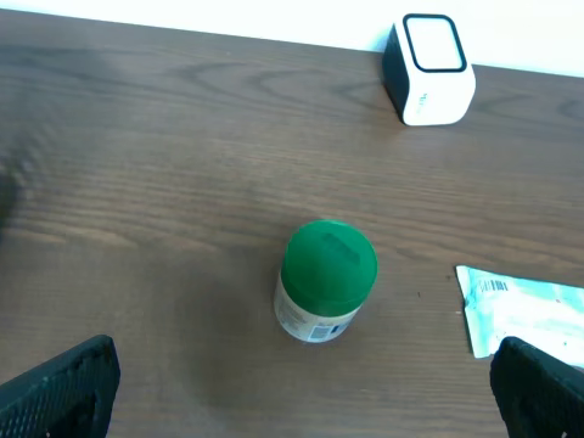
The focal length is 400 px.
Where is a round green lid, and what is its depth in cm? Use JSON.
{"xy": [330, 262], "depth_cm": 27.0}
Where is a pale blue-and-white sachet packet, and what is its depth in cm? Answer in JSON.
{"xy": [535, 310], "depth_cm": 34.4}
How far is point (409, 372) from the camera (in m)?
0.320
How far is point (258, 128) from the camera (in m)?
0.456
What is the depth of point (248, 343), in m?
0.314
